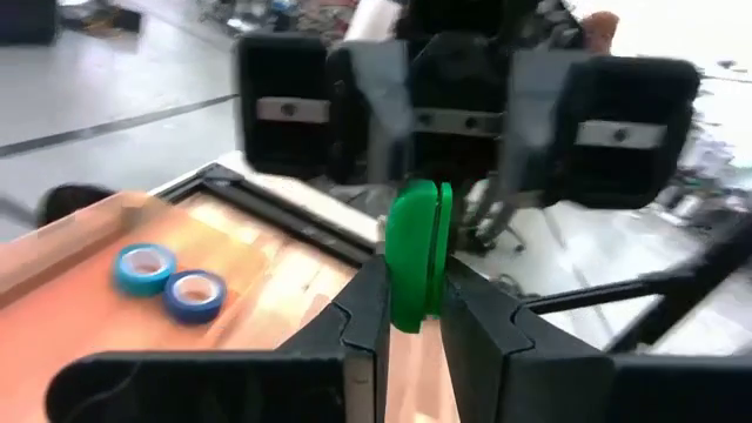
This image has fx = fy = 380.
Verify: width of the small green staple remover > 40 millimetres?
no
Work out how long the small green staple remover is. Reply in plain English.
The estimated length of the small green staple remover is 40 millimetres.
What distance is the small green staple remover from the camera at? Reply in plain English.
The camera is separated from the small green staple remover by 94 millimetres.
